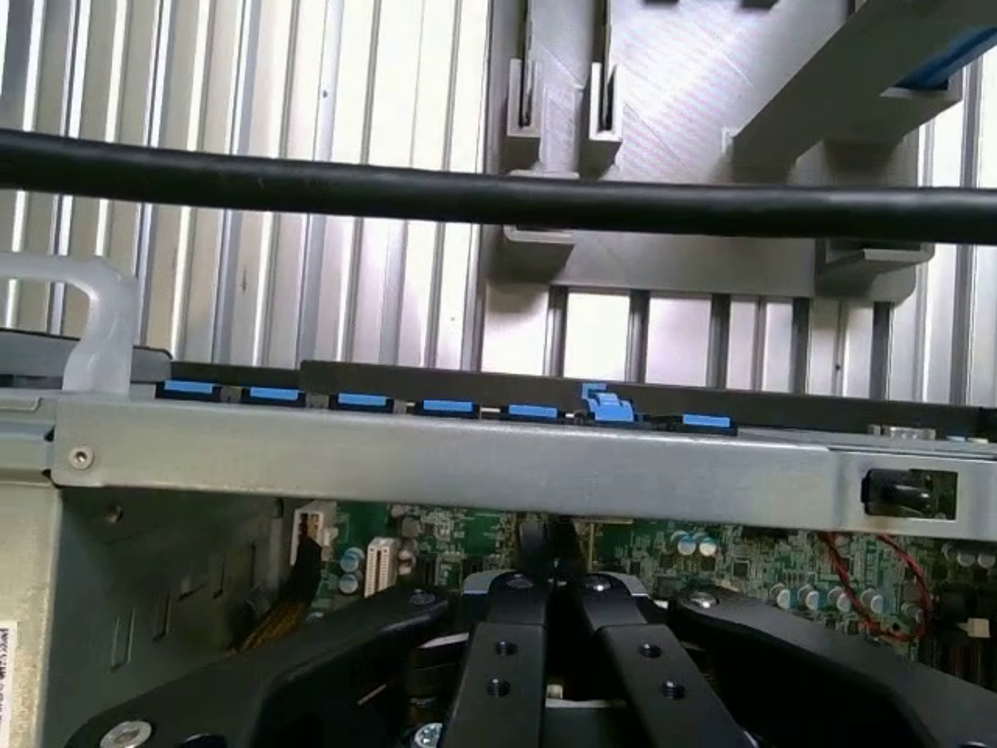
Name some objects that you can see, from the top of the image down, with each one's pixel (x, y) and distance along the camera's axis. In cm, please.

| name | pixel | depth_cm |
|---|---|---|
| white plastic hook | [102, 360] | 14.8 |
| blue plastic clip | [183, 387] | 14.2 |
| blue plastic clip | [264, 393] | 14.3 |
| blue plastic clip | [345, 399] | 14.3 |
| blue plastic clip | [605, 405] | 15.4 |
| blue plastic clip | [432, 405] | 14.2 |
| blue plastic clip | [517, 410] | 14.3 |
| silver metal bar | [776, 479] | 12.2 |
| white connector | [317, 521] | 24.8 |
| red wire | [838, 563] | 26.9 |
| white connector | [382, 564] | 25.7 |
| green circuit board | [793, 571] | 27.1 |

